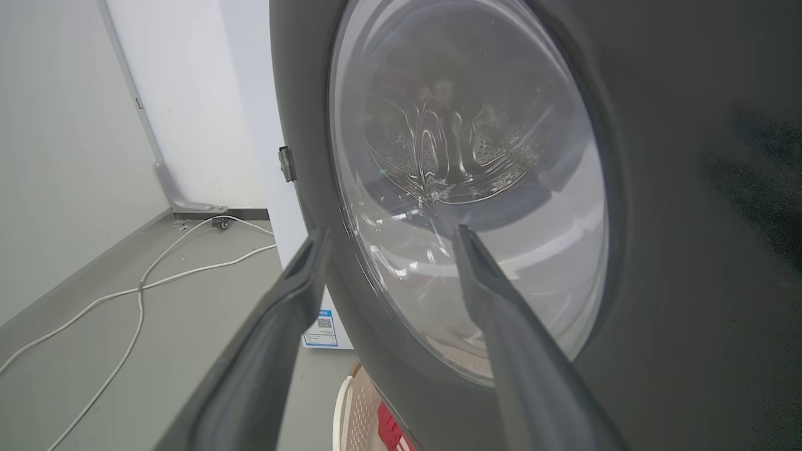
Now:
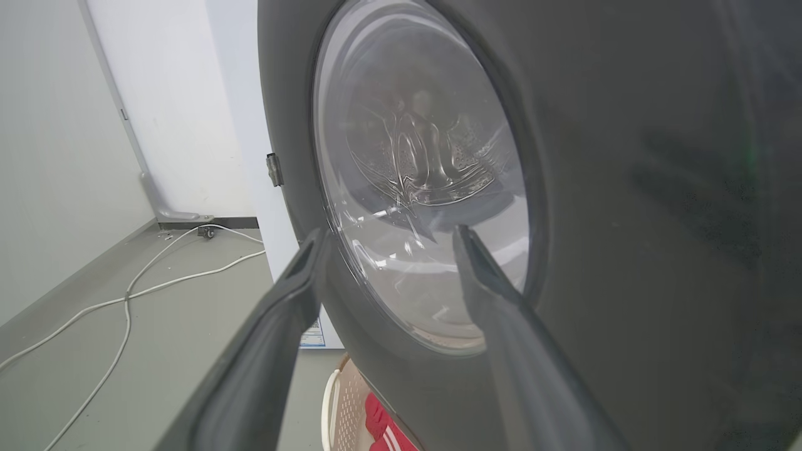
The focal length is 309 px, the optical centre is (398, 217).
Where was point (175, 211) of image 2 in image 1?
[190, 201]
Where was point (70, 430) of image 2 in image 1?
[80, 422]
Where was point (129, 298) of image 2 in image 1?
[142, 289]
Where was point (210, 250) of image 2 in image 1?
[224, 241]
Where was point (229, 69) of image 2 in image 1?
[240, 54]
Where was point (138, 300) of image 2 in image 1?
[152, 291]
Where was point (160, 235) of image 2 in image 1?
[174, 225]
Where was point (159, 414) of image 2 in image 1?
[168, 410]
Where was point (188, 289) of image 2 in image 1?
[201, 281]
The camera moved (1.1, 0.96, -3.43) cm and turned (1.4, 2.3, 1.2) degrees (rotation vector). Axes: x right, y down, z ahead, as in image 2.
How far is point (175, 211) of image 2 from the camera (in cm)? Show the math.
In image 1: (190, 201)
Lens distortion: small
Without the rotation = (190, 201) rotated by (-1.4, -2.3, -1.2) degrees = (171, 213)
Parallax in x = 171 - 175 = -4 px, too small to triangulate
Estimated depth: about 118.1 cm
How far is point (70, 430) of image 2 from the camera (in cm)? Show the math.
In image 1: (80, 422)
Lens distortion: too large to triangulate
Estimated depth: about 54.7 cm
